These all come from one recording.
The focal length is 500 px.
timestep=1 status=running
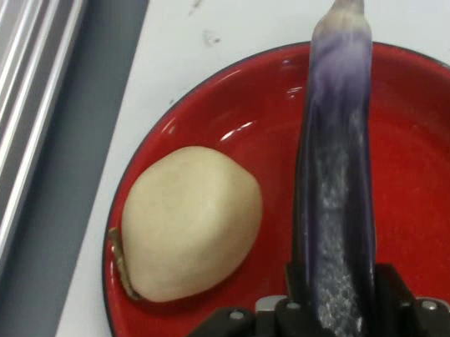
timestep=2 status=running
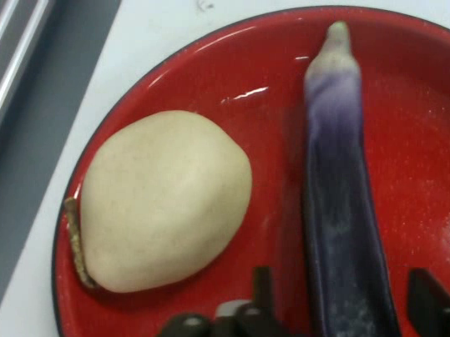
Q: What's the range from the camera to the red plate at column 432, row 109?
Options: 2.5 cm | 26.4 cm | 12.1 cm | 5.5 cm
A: 26.4 cm
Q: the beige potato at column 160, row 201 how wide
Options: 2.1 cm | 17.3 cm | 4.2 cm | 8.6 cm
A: 8.6 cm
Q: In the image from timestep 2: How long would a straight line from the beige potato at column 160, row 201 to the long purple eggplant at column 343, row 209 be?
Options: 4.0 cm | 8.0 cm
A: 8.0 cm
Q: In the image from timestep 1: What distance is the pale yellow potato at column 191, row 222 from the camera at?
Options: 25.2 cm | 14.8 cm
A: 25.2 cm
